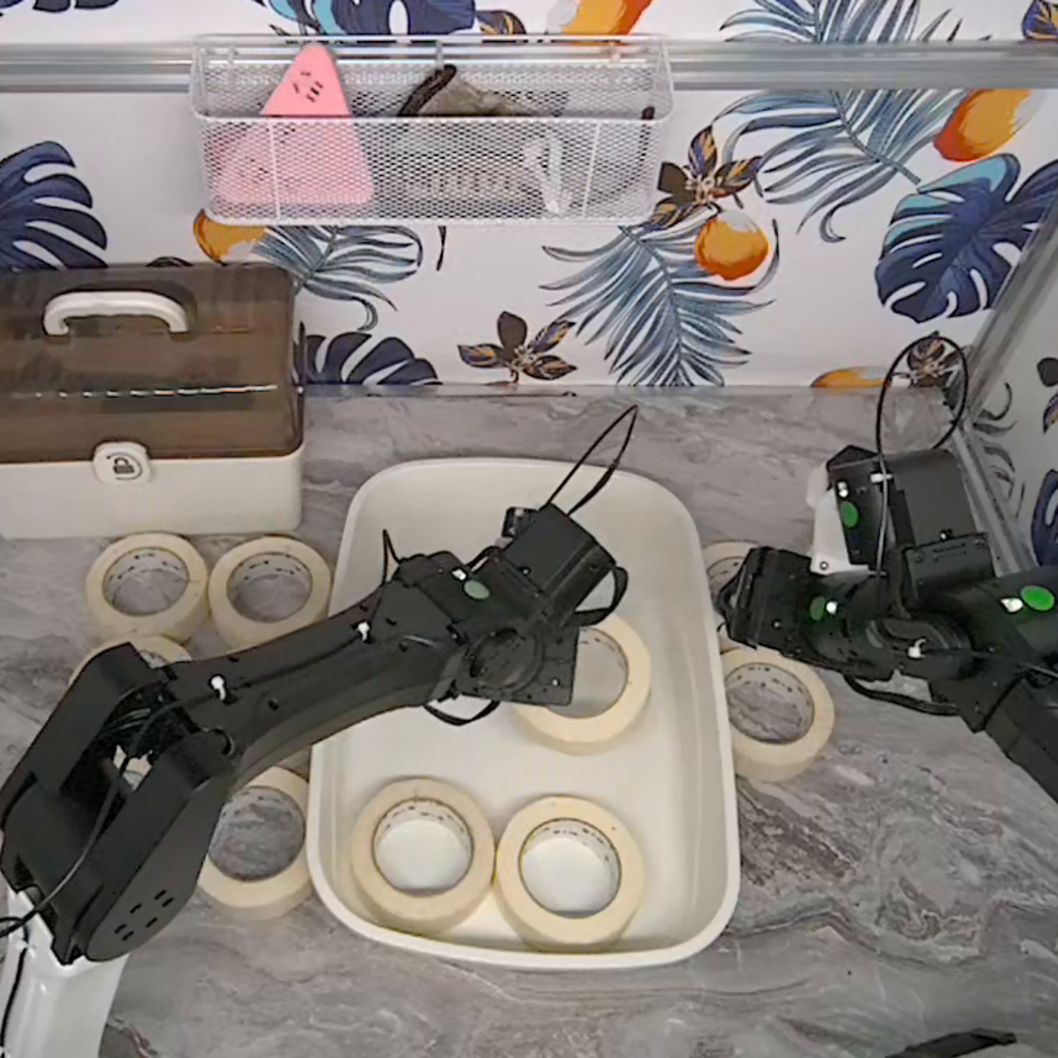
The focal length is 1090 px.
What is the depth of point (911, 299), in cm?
117.1
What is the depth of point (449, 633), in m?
0.623
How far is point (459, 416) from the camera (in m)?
1.213
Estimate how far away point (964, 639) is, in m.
0.539
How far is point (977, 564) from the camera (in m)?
0.594
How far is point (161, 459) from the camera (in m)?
1.004
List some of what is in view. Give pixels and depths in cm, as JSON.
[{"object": "pink triangle ruler", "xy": [303, 153], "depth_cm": 88.8}, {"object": "brown lidded white toolbox", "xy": [82, 401], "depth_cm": 93.5}]
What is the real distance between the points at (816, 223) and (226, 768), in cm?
88.8
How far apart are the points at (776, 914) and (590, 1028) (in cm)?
18.0
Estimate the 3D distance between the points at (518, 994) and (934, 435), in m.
0.771
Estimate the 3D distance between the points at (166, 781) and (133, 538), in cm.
60.2
